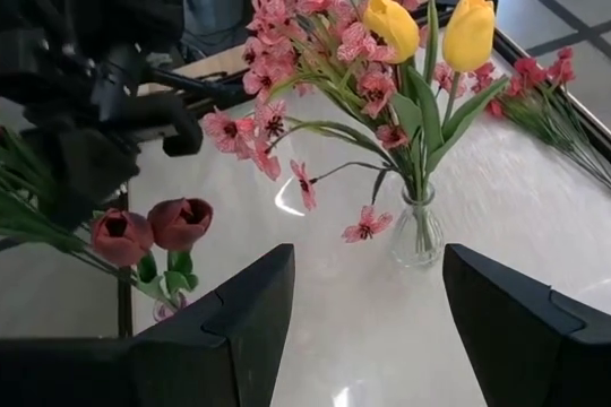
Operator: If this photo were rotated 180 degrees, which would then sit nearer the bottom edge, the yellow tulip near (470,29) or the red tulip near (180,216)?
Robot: The yellow tulip.
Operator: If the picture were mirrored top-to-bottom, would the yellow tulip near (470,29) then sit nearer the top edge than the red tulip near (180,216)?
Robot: No.
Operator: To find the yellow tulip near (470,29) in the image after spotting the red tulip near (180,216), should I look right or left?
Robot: Right.
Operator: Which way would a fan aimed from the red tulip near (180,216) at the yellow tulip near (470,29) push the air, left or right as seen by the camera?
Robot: Right.
